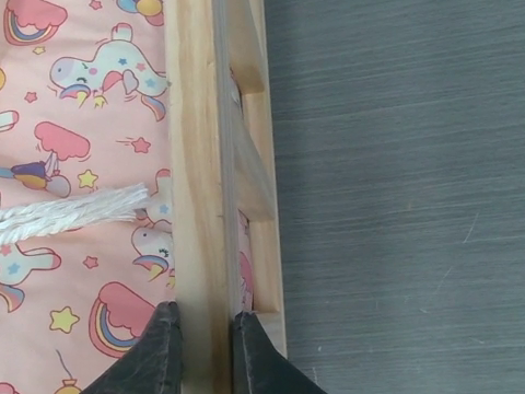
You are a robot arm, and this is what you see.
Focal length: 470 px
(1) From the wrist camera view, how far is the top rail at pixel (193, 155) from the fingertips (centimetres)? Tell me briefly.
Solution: Close to 5.0 centimetres.
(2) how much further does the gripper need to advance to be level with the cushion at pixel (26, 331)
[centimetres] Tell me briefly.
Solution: 1.9 centimetres in the pointing direction.
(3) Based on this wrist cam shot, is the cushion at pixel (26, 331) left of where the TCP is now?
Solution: yes
